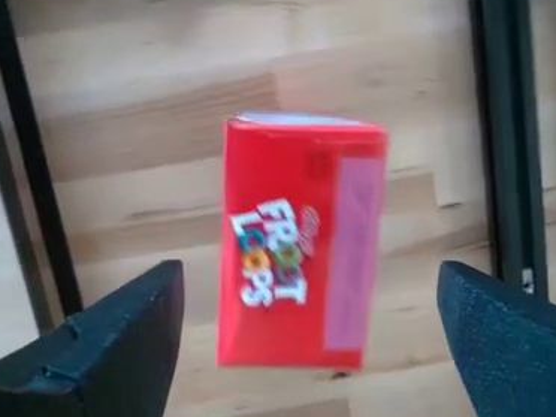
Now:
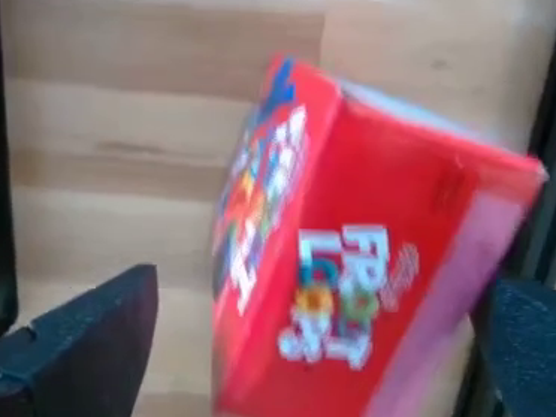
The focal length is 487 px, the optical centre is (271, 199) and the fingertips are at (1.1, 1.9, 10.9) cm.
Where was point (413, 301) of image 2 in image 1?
[324, 244]
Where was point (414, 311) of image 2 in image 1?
[328, 251]
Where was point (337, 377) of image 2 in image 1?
[290, 313]
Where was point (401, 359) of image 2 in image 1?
[334, 290]
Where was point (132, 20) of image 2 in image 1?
[133, 117]
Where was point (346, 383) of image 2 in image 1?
[298, 317]
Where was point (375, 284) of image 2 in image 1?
[293, 238]
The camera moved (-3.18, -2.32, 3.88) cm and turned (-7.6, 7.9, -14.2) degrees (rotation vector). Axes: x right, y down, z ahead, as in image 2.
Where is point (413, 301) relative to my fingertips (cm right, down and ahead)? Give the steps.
Match in image 1: (324, 244)
Lens distortion: small
With the camera's turn undone = (324, 244) rotated by (7.6, -7.9, 14.2) degrees = (253, 183)
Shift in x = 253 − 413 = -160 px
Pixels from centre = 253 − 271 = -18 px
Depth = (focal length × move right − pixels from centre × move ahead) / shift = (487 × (-3.18) − (-18) × 3.88) / (-160) = (-1548.66 − (-69.84)) / (-160) = -1478.82 / (-160) = 9.2 cm
Right of the camera = (x − centre x) × depth / focal length = (413 − 271) × 9.2 / 487 = 2.7 cm
Down from the camera = (y − centre y) × depth / focal length = (301 − 199) × 9.2 / 487 = 1.9 cm
Offset = (right, down, depth) − fingertips = (2.7, 1.9, 9.2) − (1.1, 1.9, 10.9) = (1.6, 0.0, -1.7) cm
Would closing now pinch that exact spot? yes
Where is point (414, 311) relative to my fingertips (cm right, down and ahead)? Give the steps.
Match in image 1: (328, 251)
Lens distortion: small
With the camera's turn undone = (328, 251) rotated by (7.6, -7.9, 14.2) degrees = (255, 191)
Shift in x = 255 − 414 = -159 px
Pixels from centre = 255 − 271 = -16 px
Depth = (focal length × move right − pixels from centre × move ahead) / shift = (487 × (-3.18) − (-16) × 3.88) / (-159) = (-1548.66 − (-62.08)) / (-159) = -1486.58 / (-159) = 9.3 cm
Right of the camera = (x − centre x) × depth / focal length = (414 − 271) × 9.3 / 487 = 2.7 cm
Down from the camera = (y − centre y) × depth / focal length = (311 − 199) × 9.3 / 487 = 2.1 cm
Offset = (right, down, depth) − fingertips = (2.7, 2.1, 9.3) − (1.1, 1.9, 10.9) = (1.6, 0.2, -1.6) cm
Would closing now pinch that exact spot? yes
